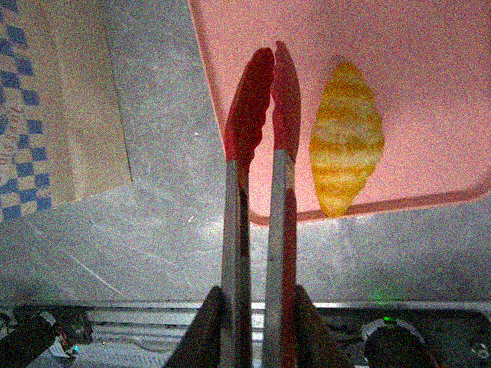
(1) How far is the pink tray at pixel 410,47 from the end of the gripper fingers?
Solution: about 241mm
